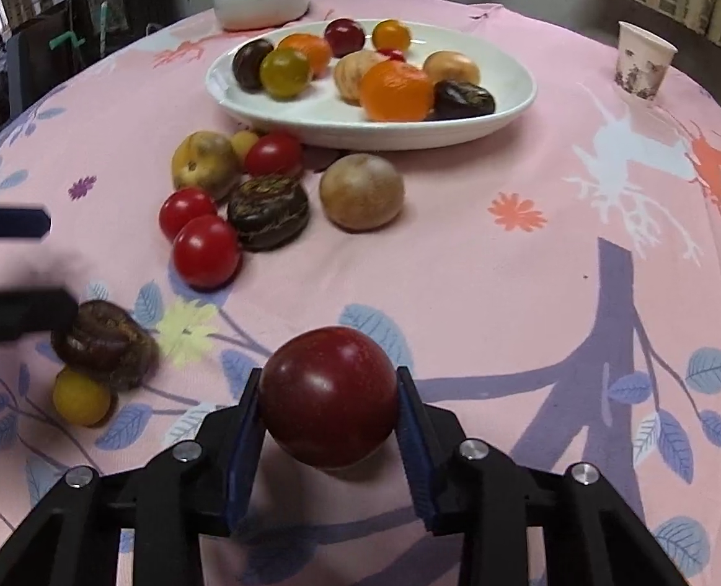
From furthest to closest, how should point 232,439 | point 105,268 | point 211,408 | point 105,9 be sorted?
point 105,9 → point 105,268 → point 211,408 → point 232,439

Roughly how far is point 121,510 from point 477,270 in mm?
163

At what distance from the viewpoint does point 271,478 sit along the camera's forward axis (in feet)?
0.382

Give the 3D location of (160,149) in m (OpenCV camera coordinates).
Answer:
(-0.146, -0.106, 0.239)

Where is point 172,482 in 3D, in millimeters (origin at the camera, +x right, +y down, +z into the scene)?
(-38, 39, 64)

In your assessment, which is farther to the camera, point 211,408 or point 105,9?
point 105,9

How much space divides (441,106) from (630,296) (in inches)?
6.24

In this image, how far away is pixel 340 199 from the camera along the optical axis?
17.2 cm

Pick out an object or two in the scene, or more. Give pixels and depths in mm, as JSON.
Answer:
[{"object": "dark red plum", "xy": [328, 395], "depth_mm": 94}]

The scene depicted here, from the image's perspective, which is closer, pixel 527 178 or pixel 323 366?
pixel 323 366

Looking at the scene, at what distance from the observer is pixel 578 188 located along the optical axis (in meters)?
0.208

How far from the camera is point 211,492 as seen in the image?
6.8 cm

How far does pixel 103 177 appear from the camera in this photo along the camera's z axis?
22.4cm

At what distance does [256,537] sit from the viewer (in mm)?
103

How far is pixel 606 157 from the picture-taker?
0.756 ft

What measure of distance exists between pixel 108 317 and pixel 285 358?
8.2 cm

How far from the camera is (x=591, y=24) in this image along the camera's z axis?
67.7 cm

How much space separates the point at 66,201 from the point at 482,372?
0.935 ft
